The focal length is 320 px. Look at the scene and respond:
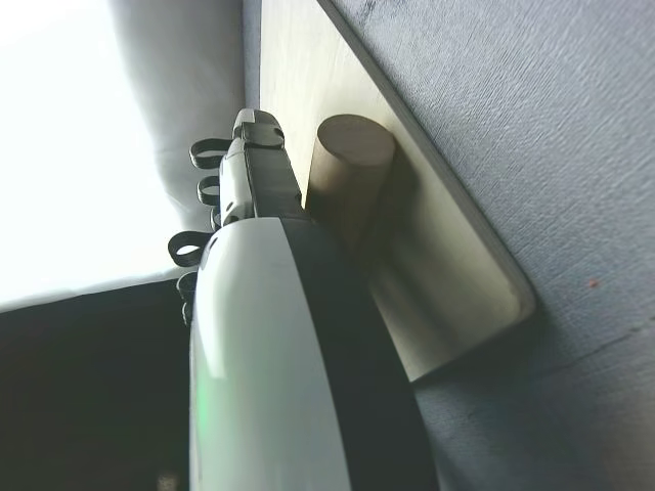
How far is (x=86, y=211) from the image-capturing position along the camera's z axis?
0.376 m

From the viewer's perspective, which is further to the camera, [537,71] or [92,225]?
[92,225]

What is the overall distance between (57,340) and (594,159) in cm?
64.6

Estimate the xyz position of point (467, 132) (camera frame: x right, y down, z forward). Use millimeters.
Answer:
(35, -39, 88)

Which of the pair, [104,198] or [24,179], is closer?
[24,179]

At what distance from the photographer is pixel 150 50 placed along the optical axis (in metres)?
0.266

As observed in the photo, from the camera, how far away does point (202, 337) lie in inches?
2.54

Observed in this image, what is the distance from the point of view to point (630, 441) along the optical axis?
0.218ft

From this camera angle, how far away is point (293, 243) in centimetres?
7.3

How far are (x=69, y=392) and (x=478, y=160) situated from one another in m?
0.628

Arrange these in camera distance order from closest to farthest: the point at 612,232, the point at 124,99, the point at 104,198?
the point at 612,232 → the point at 124,99 → the point at 104,198

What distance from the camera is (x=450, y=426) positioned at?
128 mm

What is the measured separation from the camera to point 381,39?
0.365ft

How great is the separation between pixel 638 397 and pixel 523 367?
0.090 ft

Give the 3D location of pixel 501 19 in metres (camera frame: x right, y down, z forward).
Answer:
(0.037, -0.058, 0.071)

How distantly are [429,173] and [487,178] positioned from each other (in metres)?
0.018

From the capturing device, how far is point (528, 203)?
7.6 cm

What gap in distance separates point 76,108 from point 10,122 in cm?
5.8

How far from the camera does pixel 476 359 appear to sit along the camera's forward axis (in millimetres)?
106

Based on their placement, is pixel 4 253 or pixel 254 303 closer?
pixel 254 303

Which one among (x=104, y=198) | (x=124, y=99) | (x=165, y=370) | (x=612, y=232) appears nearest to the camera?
(x=612, y=232)

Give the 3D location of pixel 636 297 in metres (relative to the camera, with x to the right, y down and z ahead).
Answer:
(0.058, 0.005, 0.060)

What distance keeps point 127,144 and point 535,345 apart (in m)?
0.396
